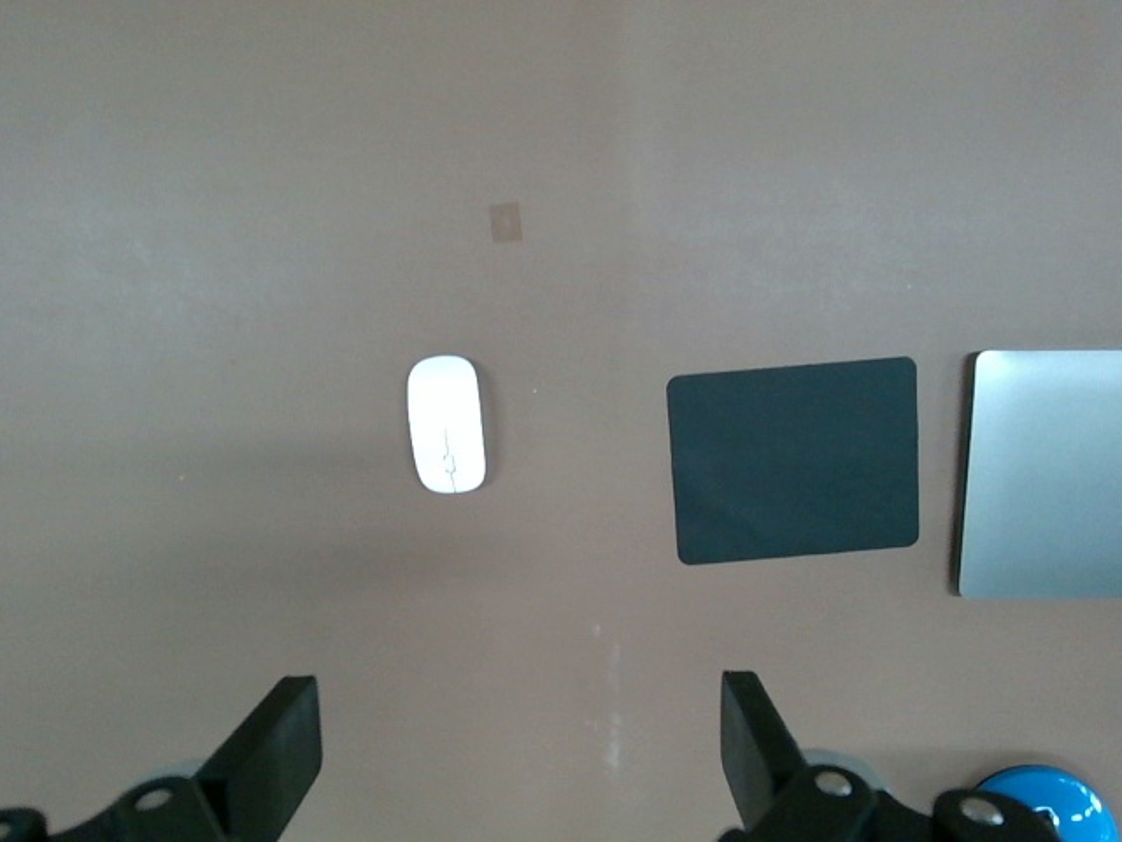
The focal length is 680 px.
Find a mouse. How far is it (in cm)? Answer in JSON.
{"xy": [446, 416], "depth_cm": 55.9}
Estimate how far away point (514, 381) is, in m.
0.560
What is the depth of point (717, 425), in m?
0.566
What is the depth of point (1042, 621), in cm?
59.2
